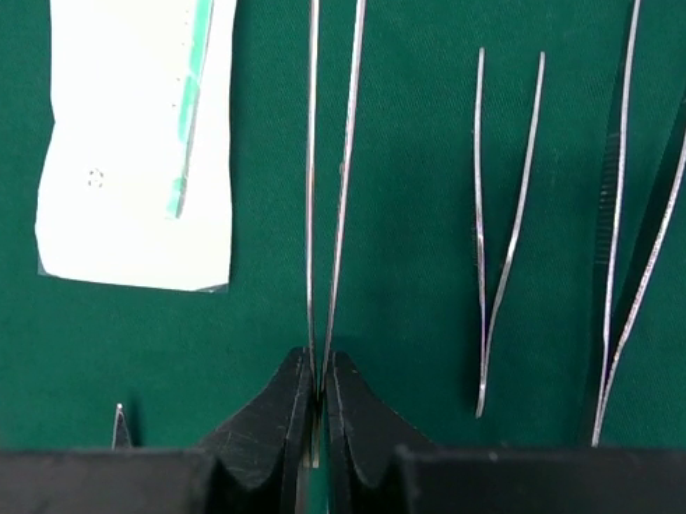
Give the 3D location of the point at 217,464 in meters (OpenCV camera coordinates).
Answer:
(-0.009, 0.015, 0.038)

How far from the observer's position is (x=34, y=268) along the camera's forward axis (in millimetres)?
166

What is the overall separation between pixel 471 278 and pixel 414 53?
0.213 ft

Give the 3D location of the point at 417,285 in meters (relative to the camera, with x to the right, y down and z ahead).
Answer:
(0.021, 0.008, 0.160)

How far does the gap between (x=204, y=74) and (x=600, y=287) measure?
12.7 centimetres

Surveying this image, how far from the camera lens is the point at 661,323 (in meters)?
0.157

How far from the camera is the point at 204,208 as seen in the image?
0.161 metres

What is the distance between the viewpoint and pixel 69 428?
0.169 m

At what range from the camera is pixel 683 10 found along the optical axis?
0.152 m

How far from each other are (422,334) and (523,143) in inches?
2.38

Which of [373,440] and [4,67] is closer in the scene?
[373,440]

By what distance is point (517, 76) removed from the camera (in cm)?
15.5

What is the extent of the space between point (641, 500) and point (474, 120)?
0.444ft

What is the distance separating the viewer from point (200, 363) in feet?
0.541

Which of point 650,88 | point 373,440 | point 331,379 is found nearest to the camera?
point 373,440

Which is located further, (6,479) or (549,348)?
(549,348)

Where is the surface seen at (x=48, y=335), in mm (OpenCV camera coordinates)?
(-93, 25, 167)

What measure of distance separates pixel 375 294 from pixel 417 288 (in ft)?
0.040

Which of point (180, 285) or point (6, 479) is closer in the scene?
point (6, 479)

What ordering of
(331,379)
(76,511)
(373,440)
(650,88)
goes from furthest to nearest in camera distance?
(650,88) → (331,379) → (373,440) → (76,511)

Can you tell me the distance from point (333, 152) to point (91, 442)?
0.118 meters

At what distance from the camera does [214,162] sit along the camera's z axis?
160 millimetres

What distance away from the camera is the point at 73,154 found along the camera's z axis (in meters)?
0.162
